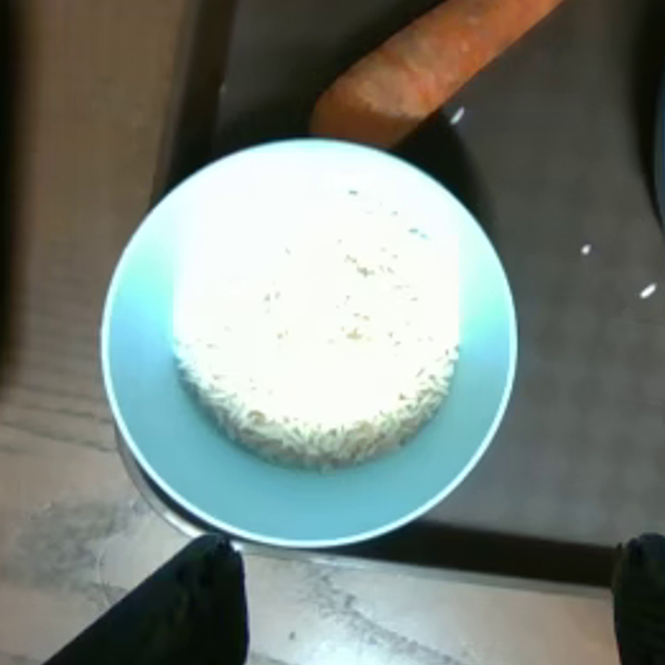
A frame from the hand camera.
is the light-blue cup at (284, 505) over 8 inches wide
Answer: No.
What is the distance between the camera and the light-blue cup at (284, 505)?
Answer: Approximately 10.2 inches.
